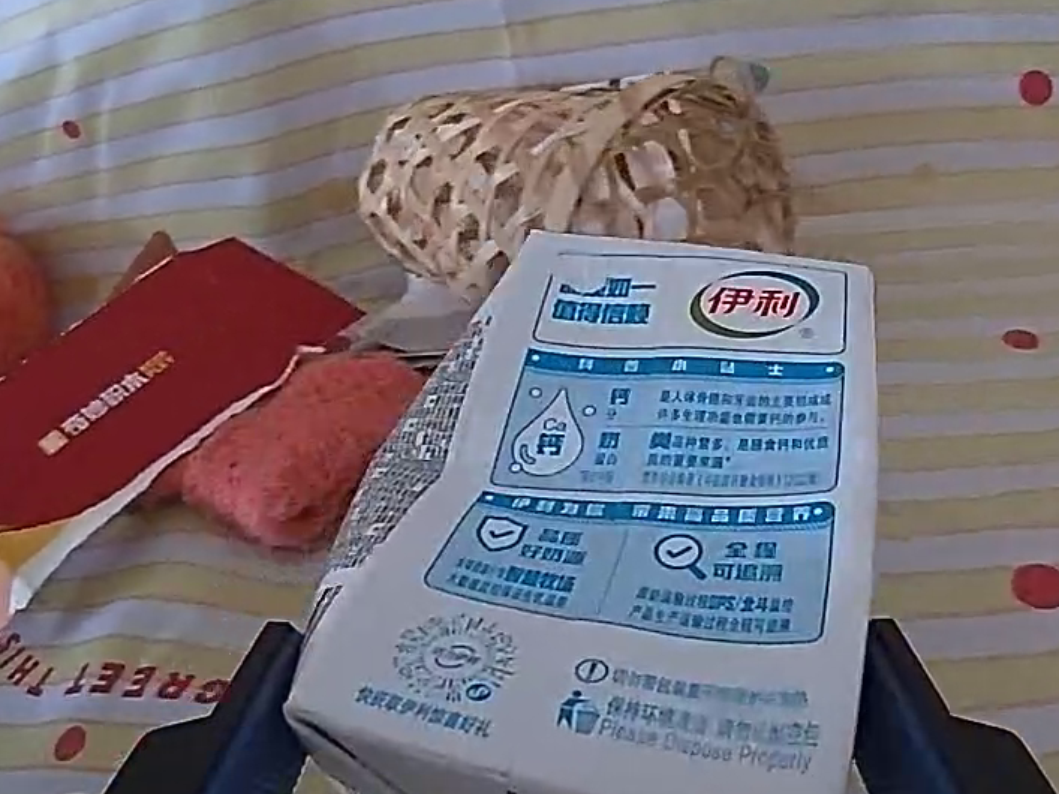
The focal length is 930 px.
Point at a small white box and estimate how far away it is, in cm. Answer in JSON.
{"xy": [586, 625], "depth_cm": 10.5}
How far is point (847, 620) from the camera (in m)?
0.10
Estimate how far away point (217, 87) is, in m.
0.33
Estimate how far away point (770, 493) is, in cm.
11.7
